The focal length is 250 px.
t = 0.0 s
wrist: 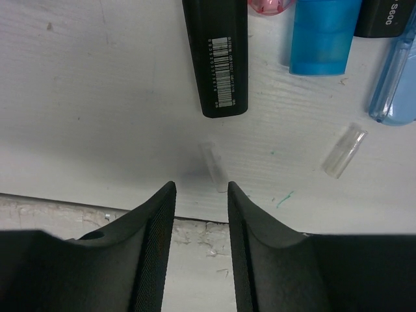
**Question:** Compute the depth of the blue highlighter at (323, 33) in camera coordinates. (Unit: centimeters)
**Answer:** Roughly 10.7 cm.

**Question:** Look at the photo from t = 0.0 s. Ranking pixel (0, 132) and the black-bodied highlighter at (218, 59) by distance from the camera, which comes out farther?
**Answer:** Pixel (0, 132).

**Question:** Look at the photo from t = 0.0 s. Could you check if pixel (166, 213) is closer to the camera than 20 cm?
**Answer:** Yes.

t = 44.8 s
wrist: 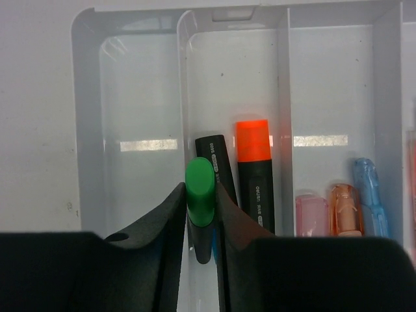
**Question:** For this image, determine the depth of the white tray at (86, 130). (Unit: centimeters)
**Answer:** Roughly 19.5 cm.

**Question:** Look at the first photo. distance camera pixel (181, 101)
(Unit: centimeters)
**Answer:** Roughly 13.3 cm.

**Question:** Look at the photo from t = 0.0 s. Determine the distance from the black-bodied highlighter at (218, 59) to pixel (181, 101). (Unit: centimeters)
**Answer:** Roughly 3.2 cm.

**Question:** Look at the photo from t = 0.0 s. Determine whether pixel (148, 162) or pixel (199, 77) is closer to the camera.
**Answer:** Pixel (199, 77).

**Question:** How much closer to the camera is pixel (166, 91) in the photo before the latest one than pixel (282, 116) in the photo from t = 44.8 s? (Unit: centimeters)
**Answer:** 7.4 cm.

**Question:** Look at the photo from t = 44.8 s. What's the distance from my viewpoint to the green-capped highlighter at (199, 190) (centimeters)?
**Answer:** Roughly 12.9 cm.

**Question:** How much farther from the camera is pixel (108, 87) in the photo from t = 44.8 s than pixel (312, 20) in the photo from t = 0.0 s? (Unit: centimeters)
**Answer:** 11.0 cm.

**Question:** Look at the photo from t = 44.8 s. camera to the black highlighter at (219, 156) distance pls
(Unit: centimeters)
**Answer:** Roughly 19.5 cm.

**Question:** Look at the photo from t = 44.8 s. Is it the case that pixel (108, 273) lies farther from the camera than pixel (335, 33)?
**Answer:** No.

